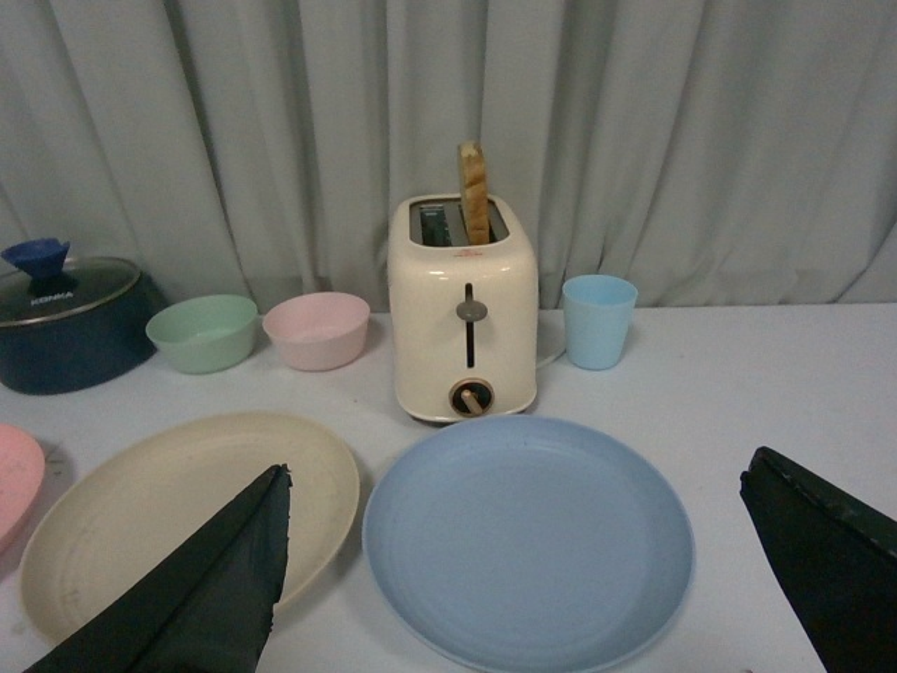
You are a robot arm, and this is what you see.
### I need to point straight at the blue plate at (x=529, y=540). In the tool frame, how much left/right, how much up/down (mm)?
49 to the right, then 256 down

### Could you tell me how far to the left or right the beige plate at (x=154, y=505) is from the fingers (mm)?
242 to the left

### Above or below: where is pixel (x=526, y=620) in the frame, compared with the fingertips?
below

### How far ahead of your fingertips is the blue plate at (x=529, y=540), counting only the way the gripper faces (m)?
0.202

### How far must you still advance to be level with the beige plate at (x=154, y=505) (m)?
0.239

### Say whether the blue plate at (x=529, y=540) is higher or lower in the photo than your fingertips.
lower

